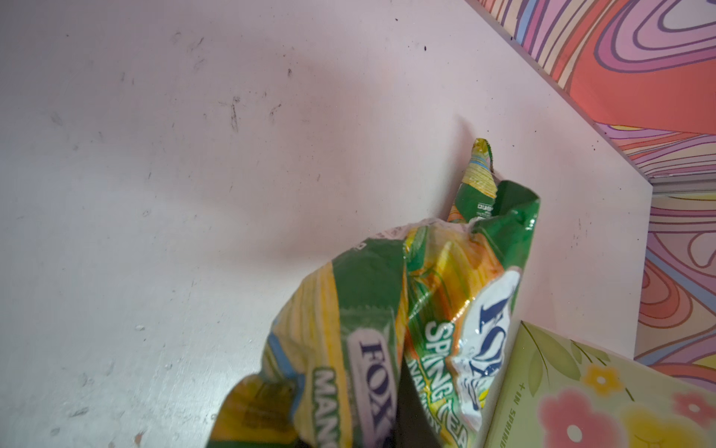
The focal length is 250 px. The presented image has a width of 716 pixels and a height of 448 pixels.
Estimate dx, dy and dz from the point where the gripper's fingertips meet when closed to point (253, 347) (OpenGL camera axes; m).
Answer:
(-0.077, -0.035, -0.087)

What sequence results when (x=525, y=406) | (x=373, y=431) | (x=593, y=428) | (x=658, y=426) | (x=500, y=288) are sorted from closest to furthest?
(x=373, y=431) < (x=500, y=288) < (x=658, y=426) < (x=593, y=428) < (x=525, y=406)

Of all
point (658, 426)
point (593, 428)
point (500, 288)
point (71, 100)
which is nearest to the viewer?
point (500, 288)

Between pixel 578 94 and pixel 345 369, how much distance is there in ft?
1.798

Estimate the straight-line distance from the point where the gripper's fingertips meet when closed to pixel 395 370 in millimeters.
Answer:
38

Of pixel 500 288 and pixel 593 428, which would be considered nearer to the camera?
pixel 500 288

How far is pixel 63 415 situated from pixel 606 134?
0.762m

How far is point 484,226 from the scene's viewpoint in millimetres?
99

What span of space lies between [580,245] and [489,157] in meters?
0.293

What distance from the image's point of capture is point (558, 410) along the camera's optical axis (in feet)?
0.826

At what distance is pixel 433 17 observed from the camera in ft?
0.833

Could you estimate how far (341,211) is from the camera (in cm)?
21.1

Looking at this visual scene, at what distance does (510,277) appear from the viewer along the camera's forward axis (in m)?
0.097

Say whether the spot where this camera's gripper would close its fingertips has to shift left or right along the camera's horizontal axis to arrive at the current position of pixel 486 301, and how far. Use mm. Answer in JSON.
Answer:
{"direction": "right", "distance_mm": 47}

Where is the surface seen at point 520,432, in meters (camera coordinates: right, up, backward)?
(0.171, -0.214, -0.269)

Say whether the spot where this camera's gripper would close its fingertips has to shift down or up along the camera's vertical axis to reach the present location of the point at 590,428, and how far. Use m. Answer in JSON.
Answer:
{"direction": "down", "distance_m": 0.125}

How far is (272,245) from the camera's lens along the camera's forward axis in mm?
186

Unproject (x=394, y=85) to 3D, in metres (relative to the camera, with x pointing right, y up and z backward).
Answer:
(0.032, 0.116, -0.233)

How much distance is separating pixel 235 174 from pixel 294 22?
0.387 ft

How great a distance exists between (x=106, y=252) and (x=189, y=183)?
0.056 metres

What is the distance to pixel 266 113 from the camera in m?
0.182

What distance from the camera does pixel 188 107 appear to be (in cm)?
16.1

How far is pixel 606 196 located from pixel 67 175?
67.2 centimetres

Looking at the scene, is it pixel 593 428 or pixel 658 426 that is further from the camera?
pixel 593 428

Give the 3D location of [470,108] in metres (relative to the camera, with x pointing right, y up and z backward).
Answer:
(0.123, 0.117, -0.280)

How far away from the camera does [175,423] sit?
0.529 ft

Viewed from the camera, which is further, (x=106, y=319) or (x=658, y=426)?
(x=658, y=426)
